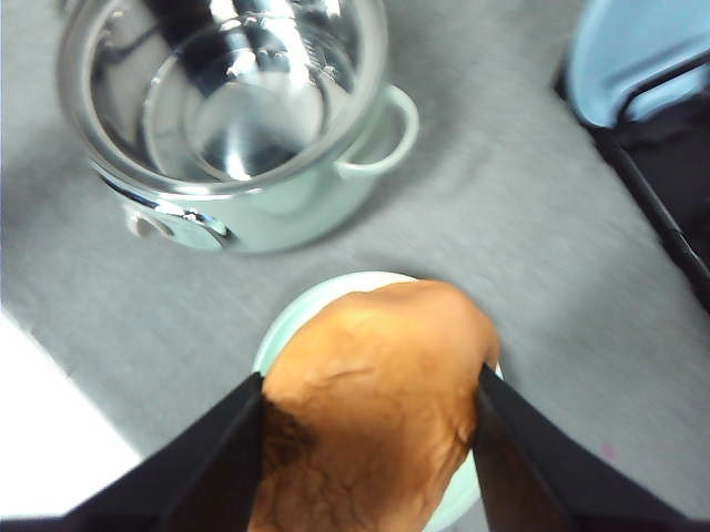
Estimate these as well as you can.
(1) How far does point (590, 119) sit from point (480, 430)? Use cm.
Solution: 39.7 cm
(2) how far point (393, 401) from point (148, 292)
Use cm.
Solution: 41.1 cm
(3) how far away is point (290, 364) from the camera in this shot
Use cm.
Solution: 10.6 cm
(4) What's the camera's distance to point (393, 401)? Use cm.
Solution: 9.9 cm
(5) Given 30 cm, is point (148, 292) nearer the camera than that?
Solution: No
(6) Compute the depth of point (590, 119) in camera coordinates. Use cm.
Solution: 42.5 cm
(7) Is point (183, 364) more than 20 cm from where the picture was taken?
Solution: Yes
